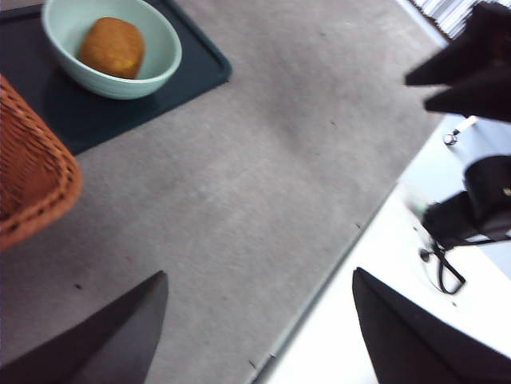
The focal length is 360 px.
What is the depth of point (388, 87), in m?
0.658
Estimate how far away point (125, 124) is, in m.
0.366
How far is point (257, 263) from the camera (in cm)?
36.8
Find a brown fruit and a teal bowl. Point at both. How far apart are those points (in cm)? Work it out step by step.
Brown fruit: at (112, 48), depth ≈ 34.7 cm
Teal bowl: at (164, 72), depth ≈ 37.1 cm
Difference in the image plane ≈ 4.5 cm
Depth difference = 37.1 − 34.7 = 2.4 cm
Straight-line distance = √(difference in the image plane² + depth difference²) = √(4.5² + 2.4²) = 5.1 cm
